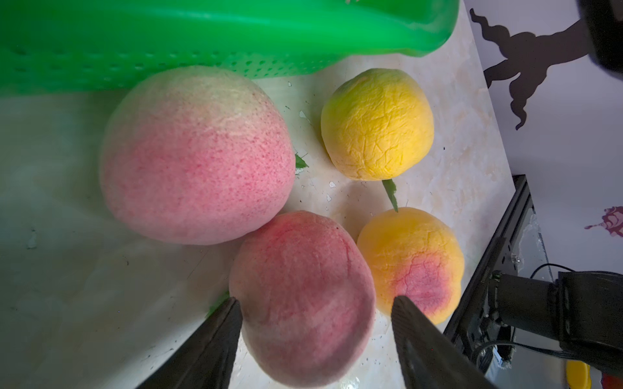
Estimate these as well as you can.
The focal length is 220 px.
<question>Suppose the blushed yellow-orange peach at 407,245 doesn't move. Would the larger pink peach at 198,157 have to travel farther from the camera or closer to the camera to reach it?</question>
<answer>farther</answer>
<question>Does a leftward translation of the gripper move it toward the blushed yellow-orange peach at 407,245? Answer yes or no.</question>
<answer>no</answer>
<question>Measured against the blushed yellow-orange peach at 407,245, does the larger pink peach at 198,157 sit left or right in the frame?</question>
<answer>left</answer>
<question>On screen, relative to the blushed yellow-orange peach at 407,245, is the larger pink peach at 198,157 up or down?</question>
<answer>up</answer>
